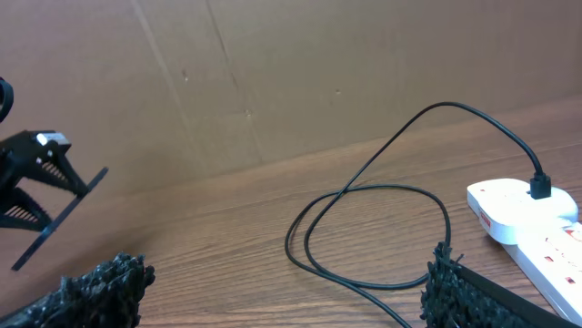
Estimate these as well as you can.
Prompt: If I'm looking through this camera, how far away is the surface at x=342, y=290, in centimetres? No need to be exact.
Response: About 31 centimetres

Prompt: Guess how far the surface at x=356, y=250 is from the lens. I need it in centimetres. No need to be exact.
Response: About 36 centimetres

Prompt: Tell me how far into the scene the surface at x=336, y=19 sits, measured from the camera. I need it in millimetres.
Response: About 532 millimetres

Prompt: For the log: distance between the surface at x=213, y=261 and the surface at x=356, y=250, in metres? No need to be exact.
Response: About 0.20 metres

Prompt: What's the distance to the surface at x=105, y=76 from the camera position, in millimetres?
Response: About 624 millimetres

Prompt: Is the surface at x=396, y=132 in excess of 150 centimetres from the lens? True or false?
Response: False

